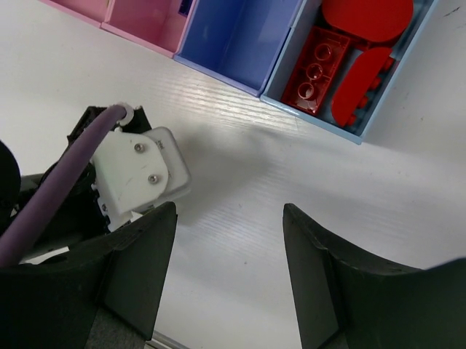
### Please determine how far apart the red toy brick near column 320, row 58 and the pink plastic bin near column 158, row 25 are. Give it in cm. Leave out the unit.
16.5

